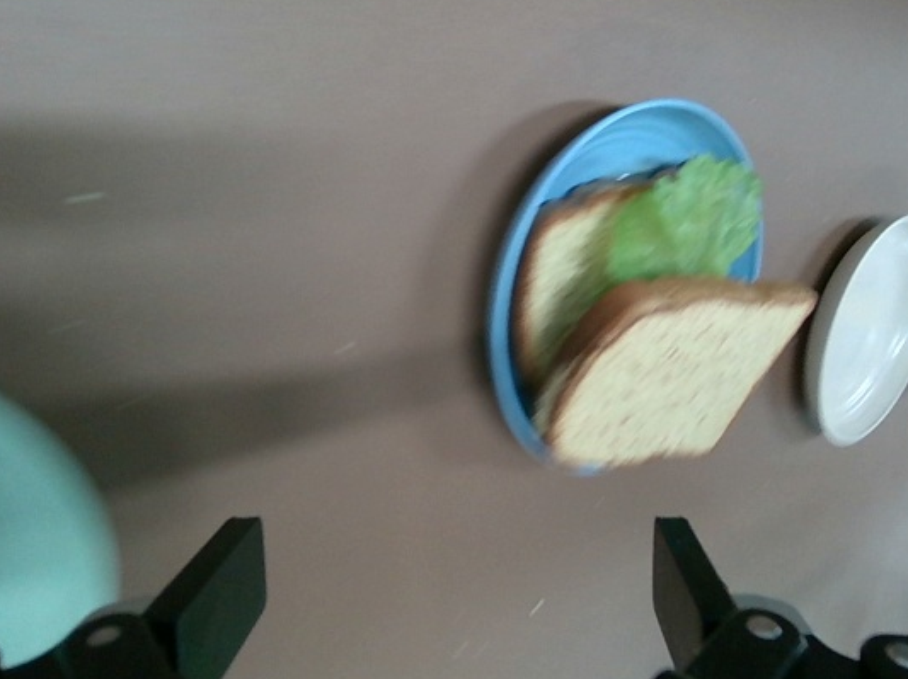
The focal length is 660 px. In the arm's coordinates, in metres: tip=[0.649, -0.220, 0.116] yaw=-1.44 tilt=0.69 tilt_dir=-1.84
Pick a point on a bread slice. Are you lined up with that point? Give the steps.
Bread slice: pixel (658, 368)
Where the gripper would land if lowered vertically: (282, 357)
Offset right in the picture ≈ 0.155 m
Offset up in the picture ≈ -0.031 m
Picture right, in the arm's axes = (cos(yaw), sin(yaw)) = (cos(-1.44), sin(-1.44)) = (0.130, -0.991)
Picture up, in the arm's axes = (-sin(yaw), cos(yaw)) = (0.991, 0.130)
Move = offset right · picture right + offset up · picture up = 0.155 · (0.130, -0.991) + (-0.031) · (0.991, 0.130) = (-0.011, -0.158) m
New position = tip + move = (0.649, -0.220) + (-0.011, -0.158) = (0.638, -0.378) m
Length of the move = √((-0.011)² + (-0.158)²) = 0.158 m
Lined up (within 0.02 m)? 0.158 ≥ 0.02, so no
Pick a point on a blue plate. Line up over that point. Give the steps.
Blue plate: pixel (646, 136)
Where the gripper would land if lowered vertically: (282, 357)
Offset right in the picture ≈ 0.198 m
Offset up in the picture ≈ 0.069 m
Picture right, in the arm's axes = (cos(yaw), sin(yaw)) = (cos(-1.44), sin(-1.44)) = (0.130, -0.991)
Picture up, in the arm's axes = (-sin(yaw), cos(yaw)) = (0.991, 0.130)
Move = offset right · picture right + offset up · picture up = 0.198 · (0.130, -0.991) + 0.069 · (0.991, 0.130) = (0.094, -0.187) m
New position = tip + move = (0.649, -0.220) + (0.094, -0.187) = (0.743, -0.407) m
Length of the move = √(0.094² + (-0.187)²) = 0.209 m
Lined up to begin with (within 0.02 m)? 0.209 ≥ 0.02, so no
